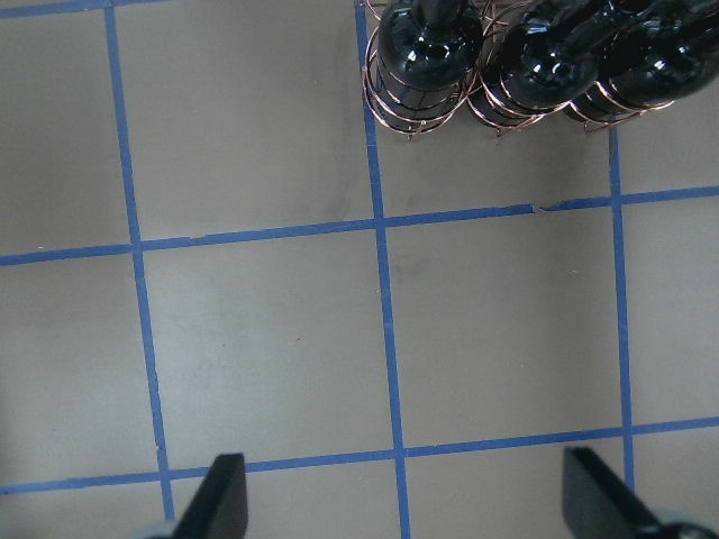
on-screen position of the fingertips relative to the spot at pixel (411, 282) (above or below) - below
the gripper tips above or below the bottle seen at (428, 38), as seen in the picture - below
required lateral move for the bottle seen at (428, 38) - right
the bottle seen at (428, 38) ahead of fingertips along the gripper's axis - 18 centimetres
